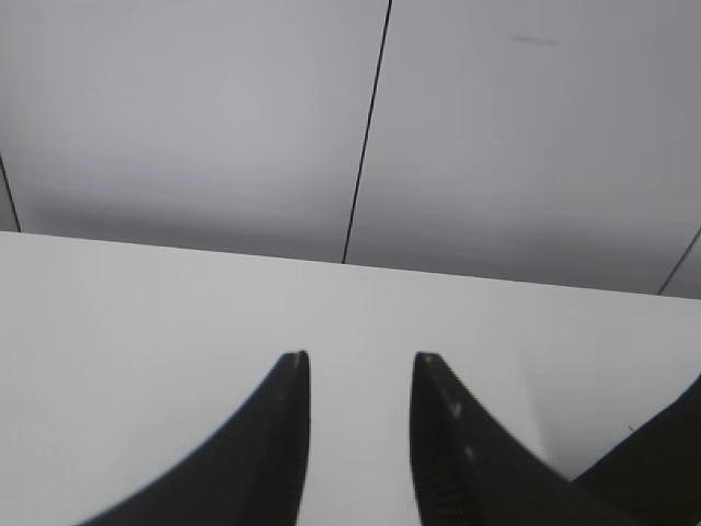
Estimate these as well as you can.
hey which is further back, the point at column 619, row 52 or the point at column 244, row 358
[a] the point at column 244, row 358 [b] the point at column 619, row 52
[b] the point at column 619, row 52
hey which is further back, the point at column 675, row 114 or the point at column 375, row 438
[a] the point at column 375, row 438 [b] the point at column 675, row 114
[b] the point at column 675, row 114
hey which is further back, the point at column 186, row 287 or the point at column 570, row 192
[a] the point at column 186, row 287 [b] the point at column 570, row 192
[b] the point at column 570, row 192
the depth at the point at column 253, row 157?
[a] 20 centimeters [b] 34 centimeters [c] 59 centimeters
[c] 59 centimeters
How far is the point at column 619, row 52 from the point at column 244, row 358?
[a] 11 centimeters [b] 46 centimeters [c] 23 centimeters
[b] 46 centimeters
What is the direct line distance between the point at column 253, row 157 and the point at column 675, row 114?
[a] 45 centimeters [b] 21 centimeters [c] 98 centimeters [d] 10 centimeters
[a] 45 centimeters
